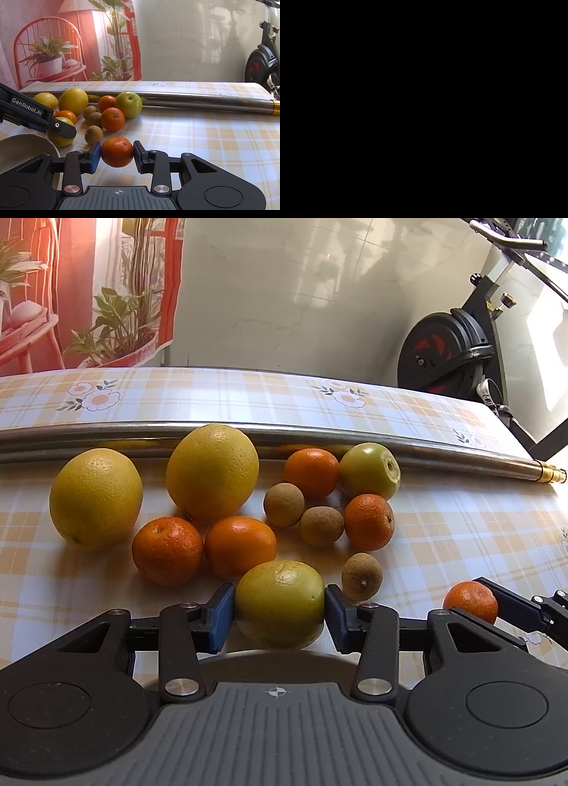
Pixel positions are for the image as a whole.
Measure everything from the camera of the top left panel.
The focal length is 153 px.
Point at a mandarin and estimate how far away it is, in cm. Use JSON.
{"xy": [117, 151], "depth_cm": 12.5}
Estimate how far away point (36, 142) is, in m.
0.207
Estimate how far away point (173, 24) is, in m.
1.071
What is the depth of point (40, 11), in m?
0.613
